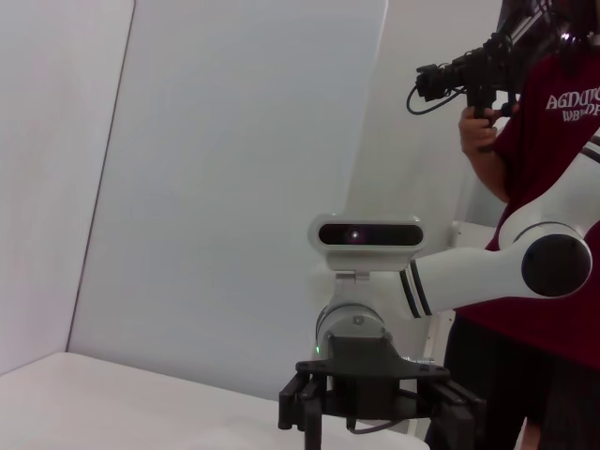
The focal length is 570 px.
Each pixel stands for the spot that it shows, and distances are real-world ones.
straight-line distance the point at (86, 337) to the point at (68, 274) = 12 cm
straight-line distance the point at (349, 20) to the point at (502, 272) = 46 cm
straight-line distance the point at (530, 333) to the point at (367, 82) = 51 cm
the point at (502, 272) observed depth = 62 cm
the point at (68, 274) depth = 86 cm
deeper object, the point at (391, 244) vs the point at (530, 333) = the point at (530, 333)
the point at (349, 20) distance from lens = 86 cm
the point at (86, 337) depth estimate = 92 cm
